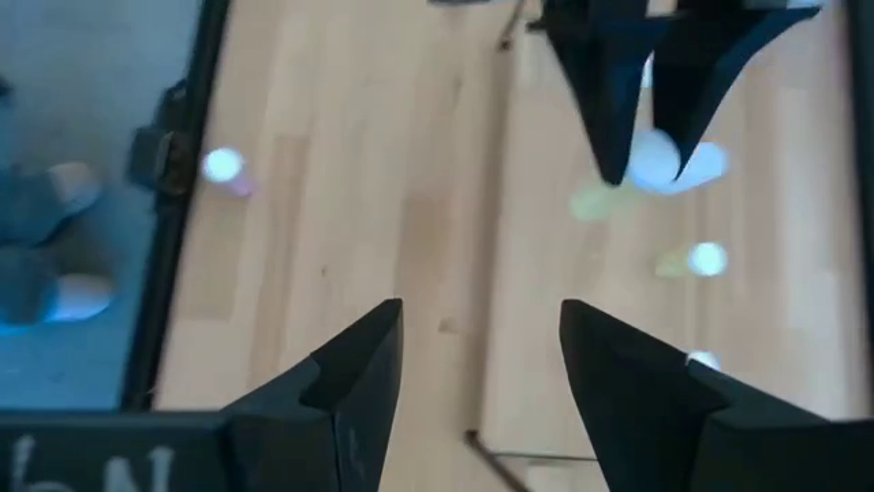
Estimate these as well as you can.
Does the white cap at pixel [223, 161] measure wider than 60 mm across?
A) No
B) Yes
A
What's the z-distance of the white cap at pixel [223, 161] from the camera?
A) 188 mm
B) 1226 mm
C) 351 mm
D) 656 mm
C
